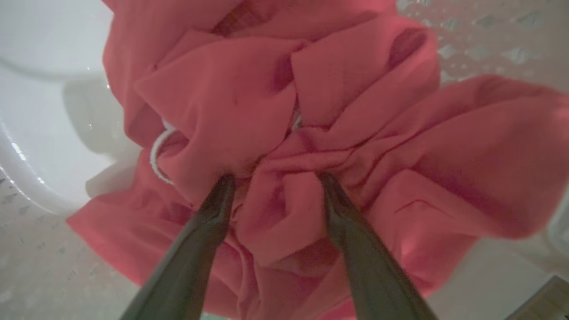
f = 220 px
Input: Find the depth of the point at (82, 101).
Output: 14.0 cm
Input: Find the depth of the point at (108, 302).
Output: 13.3 cm
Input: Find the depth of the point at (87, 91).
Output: 13.9 cm
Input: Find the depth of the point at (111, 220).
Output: 12.6 cm
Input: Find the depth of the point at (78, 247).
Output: 14.9 cm
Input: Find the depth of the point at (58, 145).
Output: 14.8 cm
